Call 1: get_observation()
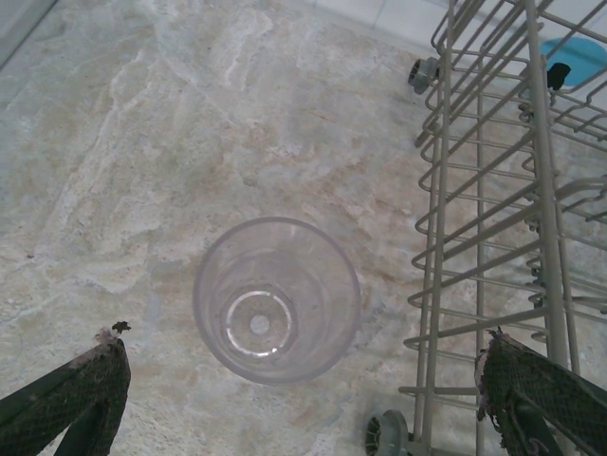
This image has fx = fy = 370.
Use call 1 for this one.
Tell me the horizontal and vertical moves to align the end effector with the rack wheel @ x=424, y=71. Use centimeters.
11.6 cm right / 4.4 cm up
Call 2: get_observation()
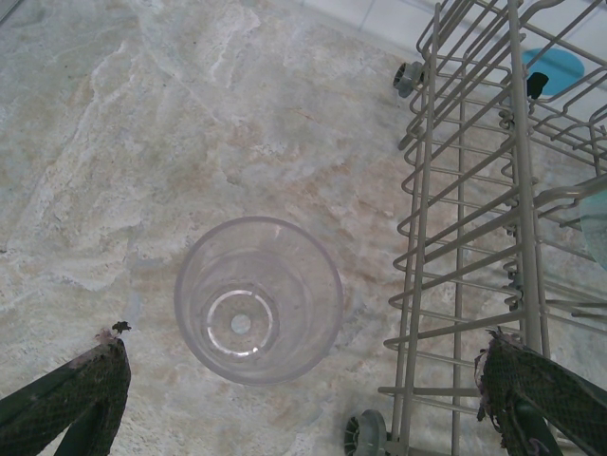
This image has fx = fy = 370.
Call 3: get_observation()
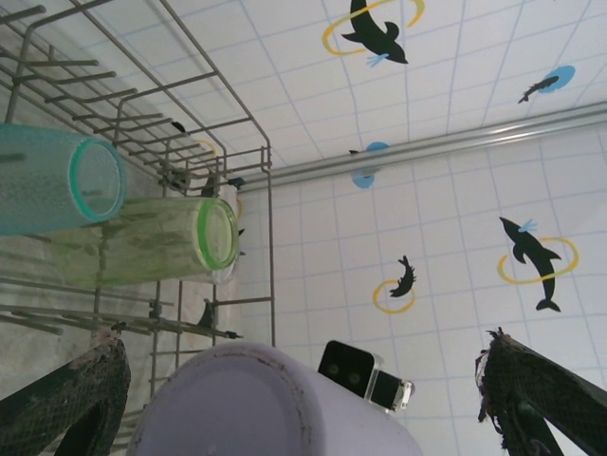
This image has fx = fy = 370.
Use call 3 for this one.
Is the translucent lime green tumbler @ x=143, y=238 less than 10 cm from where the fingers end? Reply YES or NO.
NO
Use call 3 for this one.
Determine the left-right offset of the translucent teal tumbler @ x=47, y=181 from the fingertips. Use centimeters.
14.9 cm left
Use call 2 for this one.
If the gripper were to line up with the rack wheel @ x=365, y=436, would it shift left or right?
right
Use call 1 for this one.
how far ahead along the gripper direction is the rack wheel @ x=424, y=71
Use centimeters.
32.0 cm
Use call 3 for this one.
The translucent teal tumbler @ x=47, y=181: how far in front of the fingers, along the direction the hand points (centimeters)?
13.2 cm
